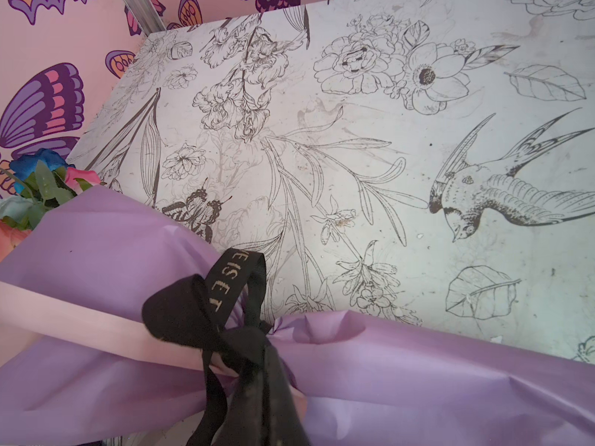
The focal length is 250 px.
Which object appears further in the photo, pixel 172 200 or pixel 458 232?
pixel 172 200

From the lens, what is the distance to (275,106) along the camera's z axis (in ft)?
1.025

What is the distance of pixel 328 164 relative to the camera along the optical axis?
261 mm

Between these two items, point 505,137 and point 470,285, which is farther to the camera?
point 505,137

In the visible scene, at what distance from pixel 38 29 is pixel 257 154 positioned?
16.59 inches

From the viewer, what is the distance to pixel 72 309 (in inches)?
5.00

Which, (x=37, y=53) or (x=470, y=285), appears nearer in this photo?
(x=470, y=285)

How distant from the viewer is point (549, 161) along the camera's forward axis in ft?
0.735

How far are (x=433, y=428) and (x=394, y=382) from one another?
0.032 metres

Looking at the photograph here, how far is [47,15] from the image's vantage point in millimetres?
344

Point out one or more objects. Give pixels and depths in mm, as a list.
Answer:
- printed table (421,154): 247 mm

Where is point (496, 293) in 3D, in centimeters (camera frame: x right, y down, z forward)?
(13.3, 4.4, 19.3)

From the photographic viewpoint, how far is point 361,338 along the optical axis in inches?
5.31

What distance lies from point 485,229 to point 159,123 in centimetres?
40.0

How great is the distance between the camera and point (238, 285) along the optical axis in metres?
0.156

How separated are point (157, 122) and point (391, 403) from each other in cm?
40.6

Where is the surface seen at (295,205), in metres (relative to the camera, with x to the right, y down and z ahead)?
(-0.004, -0.016, 0.249)

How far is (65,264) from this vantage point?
17.4 cm
